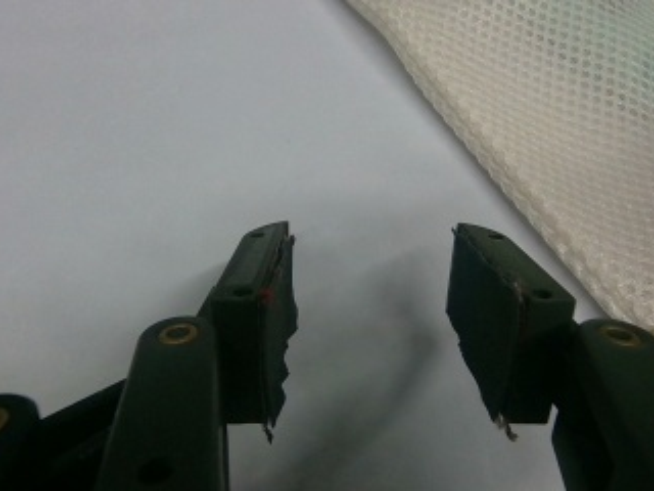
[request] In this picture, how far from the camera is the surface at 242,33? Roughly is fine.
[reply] Roughly 7 in.
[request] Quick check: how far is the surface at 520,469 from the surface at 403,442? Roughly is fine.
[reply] Around 1 in.
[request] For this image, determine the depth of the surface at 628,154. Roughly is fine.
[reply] It's about 6 in away.
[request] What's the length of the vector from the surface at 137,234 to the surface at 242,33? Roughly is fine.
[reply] They're about 4 in apart.
